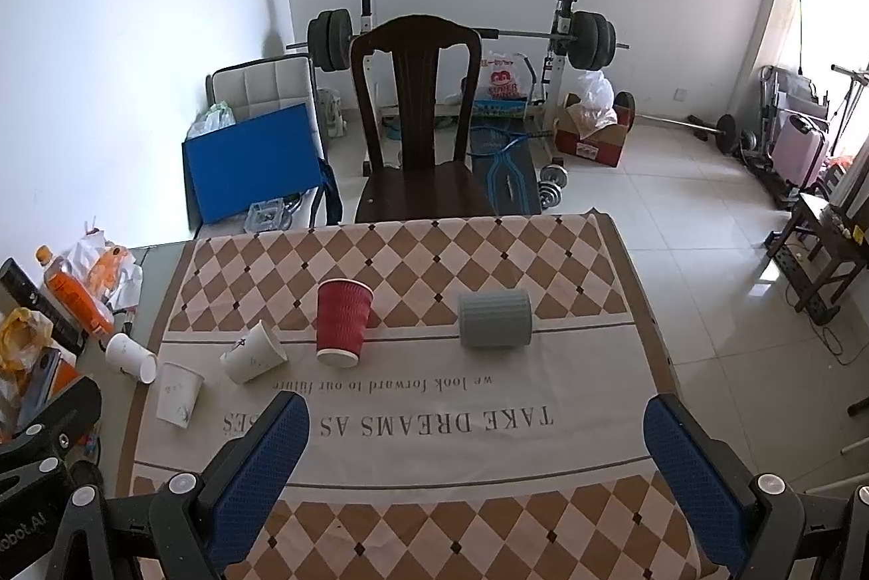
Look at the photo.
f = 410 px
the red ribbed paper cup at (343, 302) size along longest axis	130 millimetres
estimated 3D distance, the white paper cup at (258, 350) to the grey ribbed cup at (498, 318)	352 millimetres
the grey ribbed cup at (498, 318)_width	101 millimetres
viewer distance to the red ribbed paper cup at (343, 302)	576 millimetres
